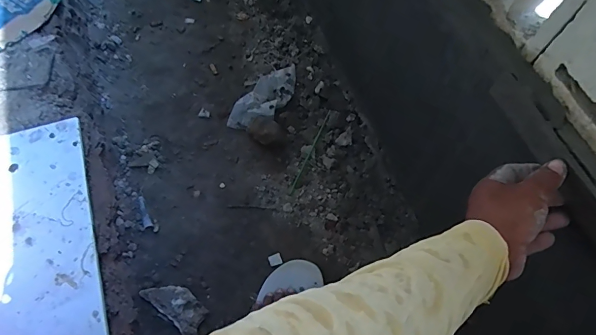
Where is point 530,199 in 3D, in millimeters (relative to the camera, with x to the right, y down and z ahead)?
(197, 27, 320)

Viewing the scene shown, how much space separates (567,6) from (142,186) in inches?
30.35

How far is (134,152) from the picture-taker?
854mm

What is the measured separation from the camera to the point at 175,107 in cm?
90.2

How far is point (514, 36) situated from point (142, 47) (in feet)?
2.819

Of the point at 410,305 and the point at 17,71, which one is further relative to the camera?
the point at 17,71

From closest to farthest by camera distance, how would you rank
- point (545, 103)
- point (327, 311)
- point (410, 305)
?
point (327, 311), point (410, 305), point (545, 103)

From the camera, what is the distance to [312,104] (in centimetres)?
90.6

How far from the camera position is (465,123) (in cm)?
51.5

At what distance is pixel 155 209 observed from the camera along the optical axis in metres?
0.787

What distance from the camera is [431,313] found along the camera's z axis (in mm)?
253

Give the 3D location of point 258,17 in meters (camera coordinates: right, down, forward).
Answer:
(-0.107, -0.405, 1.024)

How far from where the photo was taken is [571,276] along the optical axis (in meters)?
0.615

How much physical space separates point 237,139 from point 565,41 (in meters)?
0.646

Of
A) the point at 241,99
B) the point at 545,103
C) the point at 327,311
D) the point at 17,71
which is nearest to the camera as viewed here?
the point at 327,311

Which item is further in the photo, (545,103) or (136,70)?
(136,70)

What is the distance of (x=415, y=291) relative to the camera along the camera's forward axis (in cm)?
25.3

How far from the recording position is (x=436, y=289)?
0.262 m

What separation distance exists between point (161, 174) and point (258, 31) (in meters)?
0.459

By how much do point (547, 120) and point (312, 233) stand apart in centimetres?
47.5

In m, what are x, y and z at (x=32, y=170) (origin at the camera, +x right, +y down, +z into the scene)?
(-0.432, 0.004, 0.617)

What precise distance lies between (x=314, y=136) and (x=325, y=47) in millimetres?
247

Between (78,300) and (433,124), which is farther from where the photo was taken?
(433,124)
